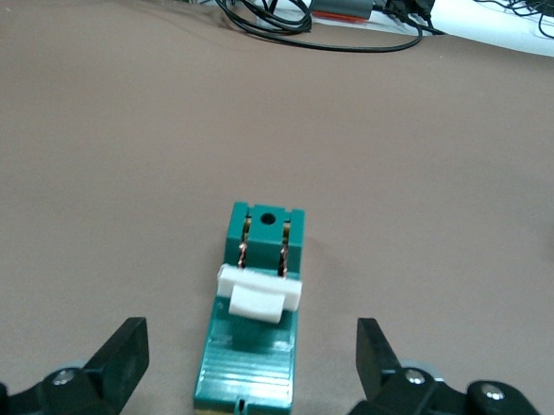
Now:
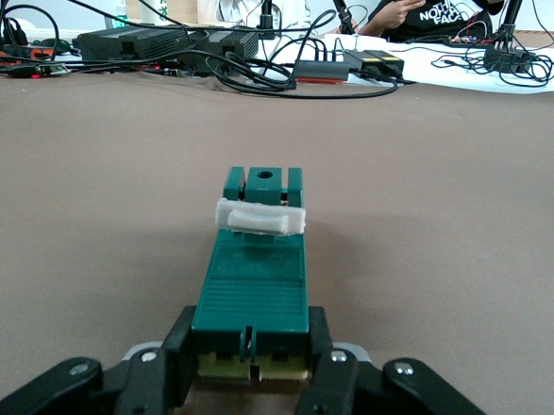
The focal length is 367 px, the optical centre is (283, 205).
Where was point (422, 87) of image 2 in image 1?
[449, 40]
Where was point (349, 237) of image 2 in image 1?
[342, 261]
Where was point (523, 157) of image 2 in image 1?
[532, 161]
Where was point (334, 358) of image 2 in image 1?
on the gripper
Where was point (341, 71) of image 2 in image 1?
[363, 8]
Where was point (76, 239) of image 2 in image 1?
[82, 245]
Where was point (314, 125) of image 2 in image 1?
[324, 95]
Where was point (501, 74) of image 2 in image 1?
[542, 18]
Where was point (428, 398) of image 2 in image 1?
on the gripper
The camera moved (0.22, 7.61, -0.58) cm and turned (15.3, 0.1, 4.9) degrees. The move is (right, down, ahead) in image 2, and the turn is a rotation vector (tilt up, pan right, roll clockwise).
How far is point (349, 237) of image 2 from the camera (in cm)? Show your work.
Match in image 1: (342, 261)
Lens distortion: small
With the camera's turn undone = (342, 261) rotated by (-15.3, -0.1, -4.9) degrees = (355, 362)
Disparity in y = 362 − 237 = 125 px
Pixels from centre = 362 − 205 = 157 px
Depth = (focal length × move down − pixels from centre × move ahead) / disparity = (367 × 7.61 − 157 × (-0.58)) / 125 = (2792.87 − (-91.06)) / 125 = 2883.93 / 125 = 23.1 cm
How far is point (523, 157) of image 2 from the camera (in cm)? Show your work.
Match in image 1: (532, 161)
Lens distortion: small
With the camera's turn undone = (532, 161) rotated by (-15.3, -0.1, -4.9) degrees = (530, 238)
Disparity in y = 238 − 157 = 81 px
Pixels from centre = 238 − 205 = 33 px
Depth = (focal length × move down − pixels from centre × move ahead) / disparity = (367 × 7.61 − 33 × (-0.58)) / 81 = (2792.87 − (-19.14)) / 81 = 2812.01 / 81 = 34.7 cm
